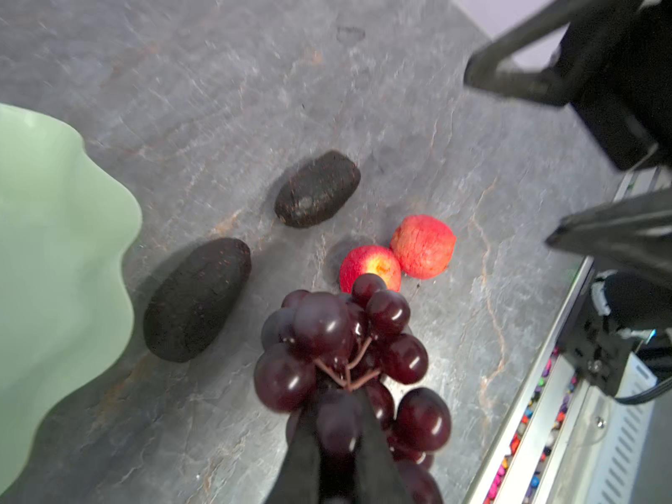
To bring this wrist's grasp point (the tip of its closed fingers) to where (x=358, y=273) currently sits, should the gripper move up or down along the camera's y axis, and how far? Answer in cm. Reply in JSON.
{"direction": "up", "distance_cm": 3.4}

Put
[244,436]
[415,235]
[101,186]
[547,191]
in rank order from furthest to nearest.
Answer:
[547,191] > [415,235] > [244,436] > [101,186]

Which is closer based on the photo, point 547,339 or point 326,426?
point 326,426

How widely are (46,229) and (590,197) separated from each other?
24.04 inches

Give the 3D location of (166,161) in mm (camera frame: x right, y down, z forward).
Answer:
(-158, -79, 260)

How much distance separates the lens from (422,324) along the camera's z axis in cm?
27.6

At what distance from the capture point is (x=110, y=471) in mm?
185

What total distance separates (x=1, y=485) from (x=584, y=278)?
515 mm

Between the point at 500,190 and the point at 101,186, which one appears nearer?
the point at 101,186

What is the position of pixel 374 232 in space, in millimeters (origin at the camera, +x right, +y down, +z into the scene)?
(40, -19, 295)

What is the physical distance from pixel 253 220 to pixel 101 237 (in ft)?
0.373

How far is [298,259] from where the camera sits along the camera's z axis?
0.264 meters

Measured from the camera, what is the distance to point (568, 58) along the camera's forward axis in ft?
0.487

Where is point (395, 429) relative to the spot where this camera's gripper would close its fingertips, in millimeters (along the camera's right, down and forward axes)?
(24, 8, 5)

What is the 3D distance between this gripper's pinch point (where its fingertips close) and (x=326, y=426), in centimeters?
2.3

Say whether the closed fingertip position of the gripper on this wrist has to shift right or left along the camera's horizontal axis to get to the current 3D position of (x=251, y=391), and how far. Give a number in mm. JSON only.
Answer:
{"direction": "left", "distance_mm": 63}

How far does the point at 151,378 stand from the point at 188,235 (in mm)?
107

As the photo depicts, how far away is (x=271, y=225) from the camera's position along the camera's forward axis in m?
0.268

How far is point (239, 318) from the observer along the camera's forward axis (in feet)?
0.769

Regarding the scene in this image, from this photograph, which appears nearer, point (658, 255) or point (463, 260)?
point (658, 255)

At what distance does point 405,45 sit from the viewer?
409 mm

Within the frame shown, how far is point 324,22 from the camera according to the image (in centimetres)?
37.9

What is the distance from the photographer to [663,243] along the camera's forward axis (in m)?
0.095

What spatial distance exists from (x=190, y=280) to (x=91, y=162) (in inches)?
3.70

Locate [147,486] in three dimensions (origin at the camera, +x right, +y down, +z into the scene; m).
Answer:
(-0.125, 0.146, 0.187)

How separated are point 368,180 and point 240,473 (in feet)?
0.882

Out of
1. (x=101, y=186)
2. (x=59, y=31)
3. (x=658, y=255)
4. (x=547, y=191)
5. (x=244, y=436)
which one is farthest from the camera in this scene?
(x=547, y=191)
